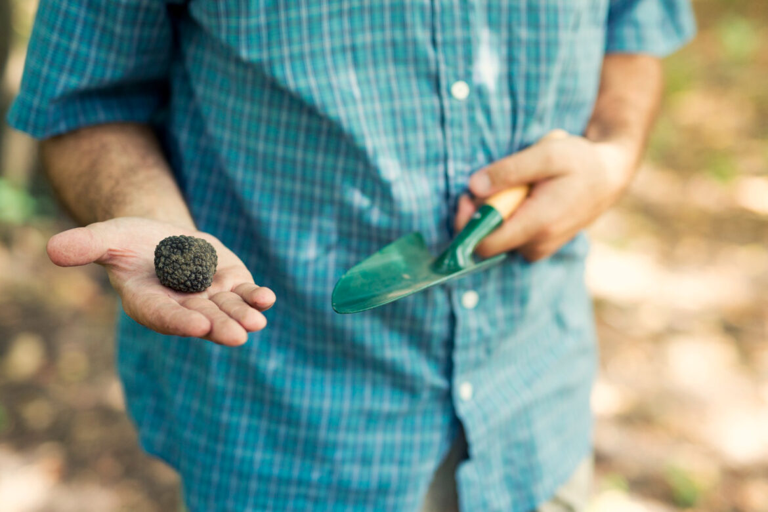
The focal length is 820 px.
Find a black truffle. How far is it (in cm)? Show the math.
Position in the image: (185, 263)
Endpoints: (154, 255), (215, 271)
Apparent size = √((215 − 154)² + (271 − 255)²) = 63 px
Real size ≈ 4.5 cm
Distance = focal length × real size ÷ apparent size = 820 × 4.5 ÷ 63 = 58.6 cm
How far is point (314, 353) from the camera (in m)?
0.708
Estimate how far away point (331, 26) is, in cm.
65.7
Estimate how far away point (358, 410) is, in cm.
70.9
